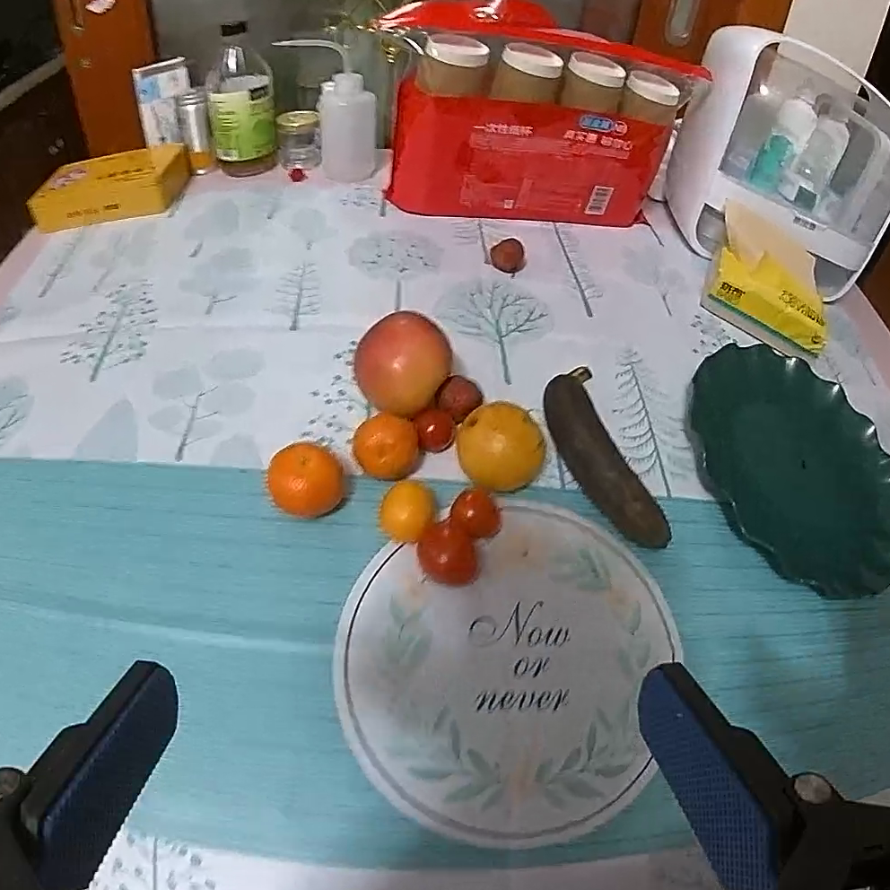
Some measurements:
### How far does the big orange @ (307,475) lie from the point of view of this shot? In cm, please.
30.9 centimetres

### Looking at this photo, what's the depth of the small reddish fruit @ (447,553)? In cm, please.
29.8 centimetres

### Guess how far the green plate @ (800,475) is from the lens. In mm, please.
363 millimetres

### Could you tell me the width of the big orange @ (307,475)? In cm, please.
4.5 centimetres

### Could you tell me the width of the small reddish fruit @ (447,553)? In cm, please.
3.2 centimetres

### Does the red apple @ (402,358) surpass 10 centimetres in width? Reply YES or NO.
NO

